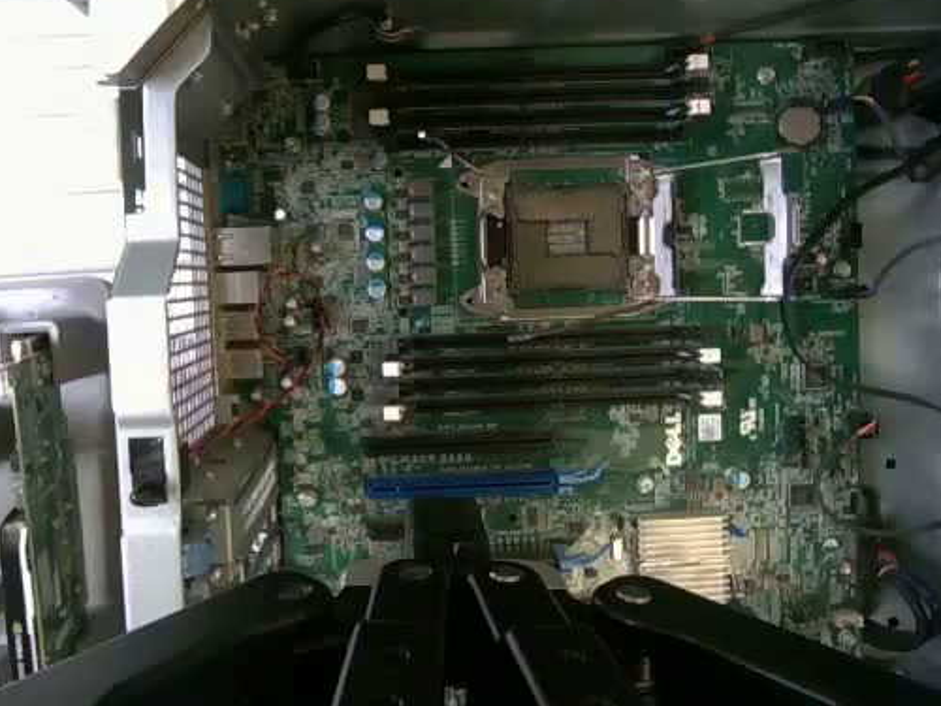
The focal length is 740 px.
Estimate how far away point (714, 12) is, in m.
0.32
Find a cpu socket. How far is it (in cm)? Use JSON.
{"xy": [569, 226], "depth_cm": 35.4}
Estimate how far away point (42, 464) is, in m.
0.32
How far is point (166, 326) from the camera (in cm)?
20.8
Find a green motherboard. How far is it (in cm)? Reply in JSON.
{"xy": [633, 424], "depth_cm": 36.5}
